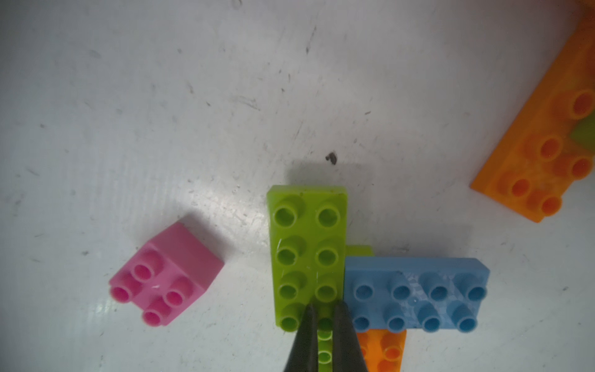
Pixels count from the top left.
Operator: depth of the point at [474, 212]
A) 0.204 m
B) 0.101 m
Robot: B)
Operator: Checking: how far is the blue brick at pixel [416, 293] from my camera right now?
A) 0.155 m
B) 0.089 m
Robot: B)
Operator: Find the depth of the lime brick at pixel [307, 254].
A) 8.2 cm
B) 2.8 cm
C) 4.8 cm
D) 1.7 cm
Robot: A)
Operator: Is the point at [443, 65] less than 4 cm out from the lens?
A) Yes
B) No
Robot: B)
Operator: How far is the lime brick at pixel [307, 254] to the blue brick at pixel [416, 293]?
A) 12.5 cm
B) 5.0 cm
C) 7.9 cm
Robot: B)
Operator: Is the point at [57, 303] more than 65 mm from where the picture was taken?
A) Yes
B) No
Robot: A)
